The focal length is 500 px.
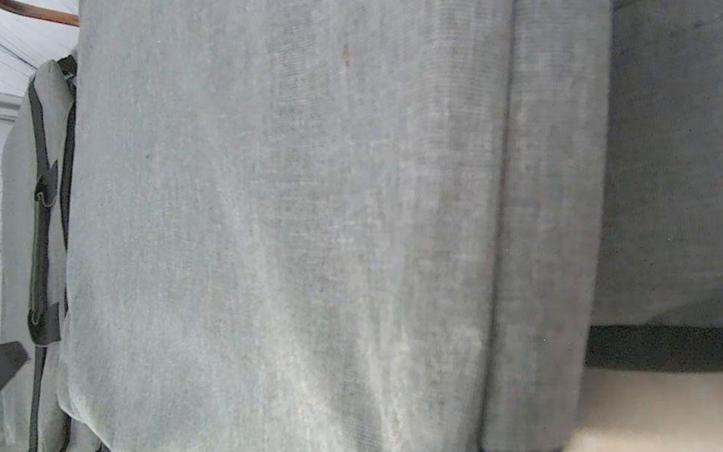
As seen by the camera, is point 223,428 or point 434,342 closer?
point 434,342

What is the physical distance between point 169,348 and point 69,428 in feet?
1.281

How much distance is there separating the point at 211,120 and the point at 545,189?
0.448 feet

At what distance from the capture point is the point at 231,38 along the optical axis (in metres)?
0.169

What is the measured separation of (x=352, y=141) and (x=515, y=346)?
0.055m

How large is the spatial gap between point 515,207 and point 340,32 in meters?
0.061

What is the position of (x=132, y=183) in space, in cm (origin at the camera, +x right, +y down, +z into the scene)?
(-10.7, -1.9, 26.2)

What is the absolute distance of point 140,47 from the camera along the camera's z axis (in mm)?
259

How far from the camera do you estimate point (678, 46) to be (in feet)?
0.303

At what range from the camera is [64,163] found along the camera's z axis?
0.527 meters

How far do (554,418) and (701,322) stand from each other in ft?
0.195

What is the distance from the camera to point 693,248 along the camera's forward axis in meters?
0.100

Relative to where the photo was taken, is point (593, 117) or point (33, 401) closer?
point (593, 117)

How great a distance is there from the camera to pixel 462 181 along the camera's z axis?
7.9cm

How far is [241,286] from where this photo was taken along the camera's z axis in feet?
0.525

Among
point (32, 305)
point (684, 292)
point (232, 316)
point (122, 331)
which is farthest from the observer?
point (32, 305)

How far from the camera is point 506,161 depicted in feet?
0.252

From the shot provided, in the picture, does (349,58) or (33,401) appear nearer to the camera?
(349,58)

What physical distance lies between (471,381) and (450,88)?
0.044 meters

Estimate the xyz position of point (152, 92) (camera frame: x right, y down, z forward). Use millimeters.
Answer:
(-91, -56, 242)

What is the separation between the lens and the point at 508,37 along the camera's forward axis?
0.250 feet

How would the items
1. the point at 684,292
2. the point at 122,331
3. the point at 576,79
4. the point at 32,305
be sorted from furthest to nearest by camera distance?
1. the point at 32,305
2. the point at 122,331
3. the point at 684,292
4. the point at 576,79

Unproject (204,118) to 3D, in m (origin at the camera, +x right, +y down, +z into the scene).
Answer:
(-0.053, -0.035, 0.188)
